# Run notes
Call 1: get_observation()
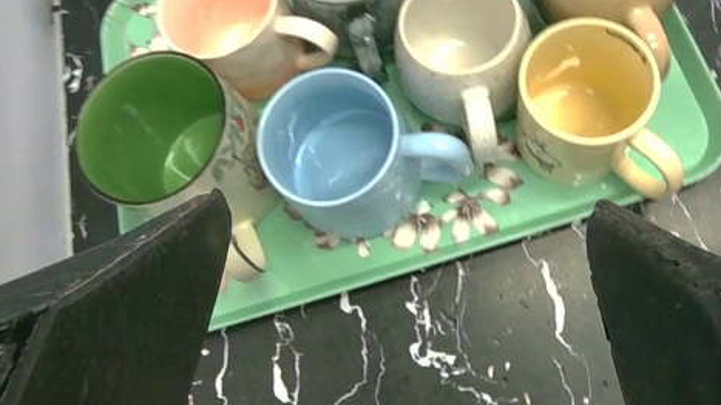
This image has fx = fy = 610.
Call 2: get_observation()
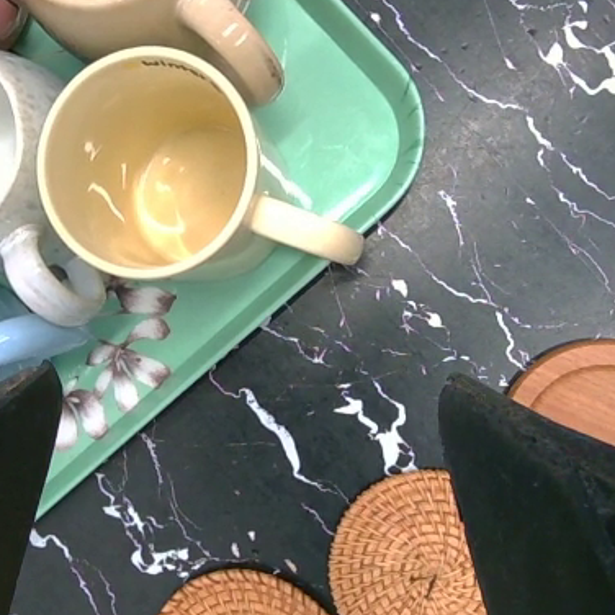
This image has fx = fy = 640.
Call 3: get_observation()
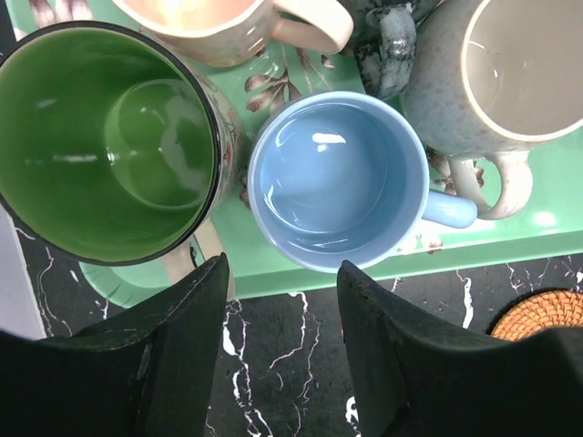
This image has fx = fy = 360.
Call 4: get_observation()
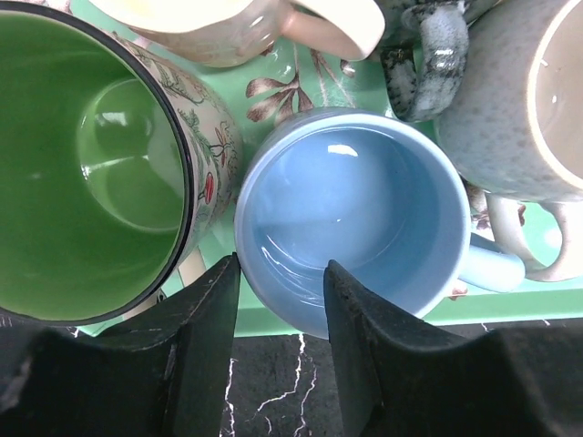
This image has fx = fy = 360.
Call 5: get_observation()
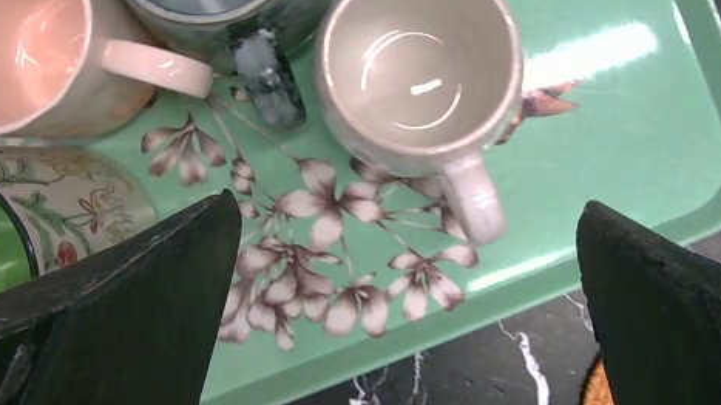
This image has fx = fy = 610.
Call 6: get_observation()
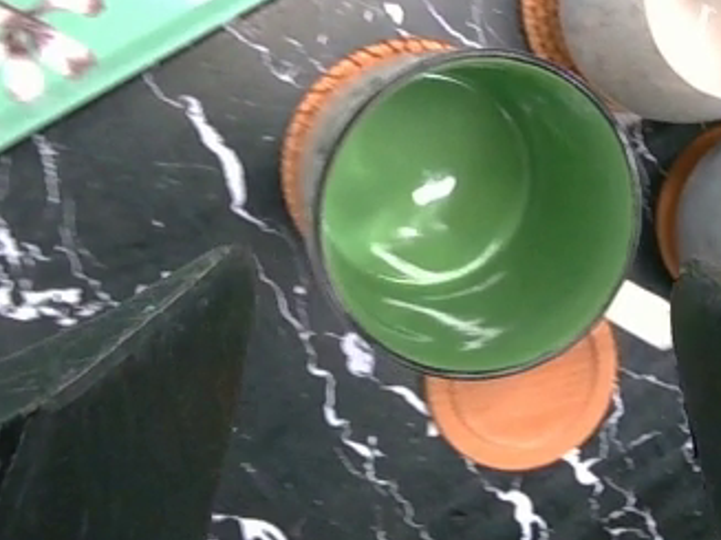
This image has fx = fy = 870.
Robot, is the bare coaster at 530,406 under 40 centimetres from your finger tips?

yes

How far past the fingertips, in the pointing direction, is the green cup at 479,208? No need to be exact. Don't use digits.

thirteen centimetres

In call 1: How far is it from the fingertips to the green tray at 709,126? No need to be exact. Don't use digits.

thirty-five centimetres

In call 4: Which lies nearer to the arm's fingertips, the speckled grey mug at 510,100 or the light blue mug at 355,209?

the light blue mug

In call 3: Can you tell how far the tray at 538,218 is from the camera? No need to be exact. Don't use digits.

twenty-seven centimetres

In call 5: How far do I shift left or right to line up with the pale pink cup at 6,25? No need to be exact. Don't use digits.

twenty centimetres left

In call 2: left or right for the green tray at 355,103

right

